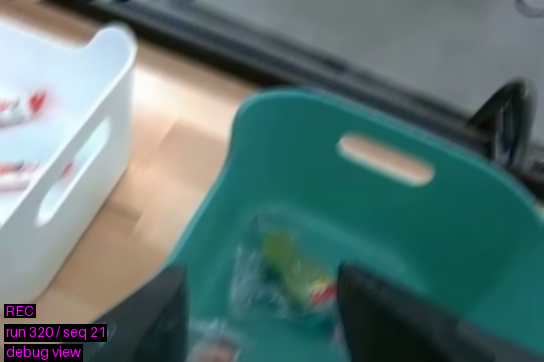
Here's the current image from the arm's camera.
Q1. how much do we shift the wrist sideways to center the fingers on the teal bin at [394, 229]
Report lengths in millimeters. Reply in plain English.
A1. Laterally, the teal bin at [394, 229] lies away from the gripper tips by 77 millimeters right.

